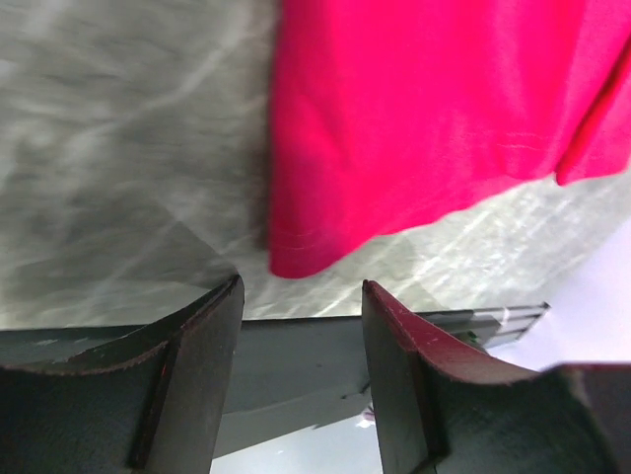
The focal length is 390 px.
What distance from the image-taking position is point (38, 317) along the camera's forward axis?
11.3 centimetres

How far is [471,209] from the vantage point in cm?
22.0

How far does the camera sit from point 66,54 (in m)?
0.077

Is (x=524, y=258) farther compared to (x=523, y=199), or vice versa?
(x=524, y=258)

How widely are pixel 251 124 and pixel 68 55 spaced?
0.046 metres

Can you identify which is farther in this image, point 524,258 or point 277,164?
point 524,258

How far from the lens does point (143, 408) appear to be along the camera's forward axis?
0.071 m

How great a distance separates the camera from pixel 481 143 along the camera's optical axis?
0.162 metres

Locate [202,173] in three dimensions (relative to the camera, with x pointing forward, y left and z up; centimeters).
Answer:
(11.2, 3.2, 1.9)

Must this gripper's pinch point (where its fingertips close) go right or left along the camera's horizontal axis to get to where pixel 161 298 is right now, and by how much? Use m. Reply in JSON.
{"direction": "left", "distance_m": 0.048}

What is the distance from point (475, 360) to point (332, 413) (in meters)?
0.267

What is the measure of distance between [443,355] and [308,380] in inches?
7.15

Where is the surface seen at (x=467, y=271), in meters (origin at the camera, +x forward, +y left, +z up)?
(0.279, -0.111, -0.023)

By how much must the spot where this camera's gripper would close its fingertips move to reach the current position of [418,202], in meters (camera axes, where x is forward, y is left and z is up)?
(0.018, -0.051, 0.033)

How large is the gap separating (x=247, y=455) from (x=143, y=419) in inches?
9.11

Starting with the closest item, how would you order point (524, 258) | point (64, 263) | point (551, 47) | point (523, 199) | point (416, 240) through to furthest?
1. point (64, 263)
2. point (551, 47)
3. point (416, 240)
4. point (523, 199)
5. point (524, 258)

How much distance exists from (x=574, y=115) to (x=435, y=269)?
11.4 cm

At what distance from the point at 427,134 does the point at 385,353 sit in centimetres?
8.2

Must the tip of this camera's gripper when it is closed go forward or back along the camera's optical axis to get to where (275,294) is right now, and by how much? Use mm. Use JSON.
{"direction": "forward", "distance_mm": 21}

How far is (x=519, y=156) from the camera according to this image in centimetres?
16.9

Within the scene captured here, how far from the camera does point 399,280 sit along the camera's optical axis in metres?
0.228

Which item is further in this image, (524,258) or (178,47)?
(524,258)

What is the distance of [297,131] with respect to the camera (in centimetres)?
10.7

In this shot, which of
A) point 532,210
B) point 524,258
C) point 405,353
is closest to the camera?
point 405,353

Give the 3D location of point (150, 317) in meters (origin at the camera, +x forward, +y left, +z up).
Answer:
(0.138, 0.059, -0.028)

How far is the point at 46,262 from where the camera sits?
0.103 m

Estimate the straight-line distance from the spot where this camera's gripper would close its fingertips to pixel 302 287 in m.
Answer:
0.029
